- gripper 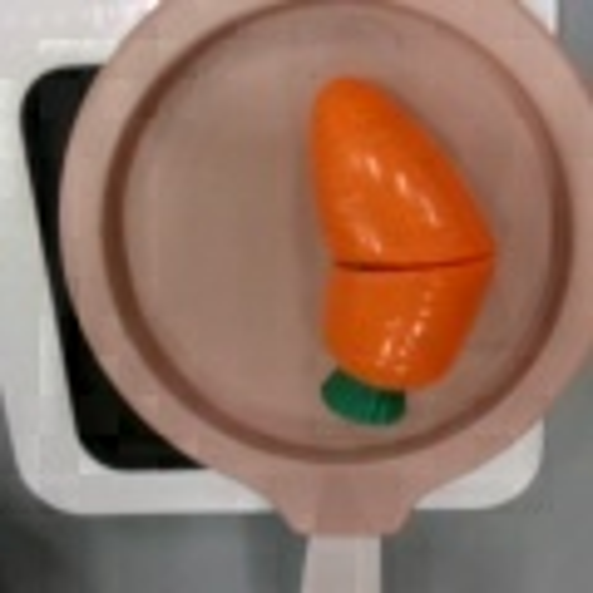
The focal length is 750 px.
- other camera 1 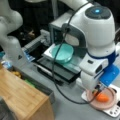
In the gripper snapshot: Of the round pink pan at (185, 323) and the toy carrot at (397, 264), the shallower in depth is the toy carrot.
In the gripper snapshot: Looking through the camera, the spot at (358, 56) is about 17.3 centimetres away.
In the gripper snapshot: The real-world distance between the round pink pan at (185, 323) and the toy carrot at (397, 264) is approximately 6.8 centimetres.
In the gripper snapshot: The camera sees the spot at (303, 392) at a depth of 20.0 centimetres.
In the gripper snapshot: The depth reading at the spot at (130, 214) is 19.0 centimetres.
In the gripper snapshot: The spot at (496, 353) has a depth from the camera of 19.0 centimetres.
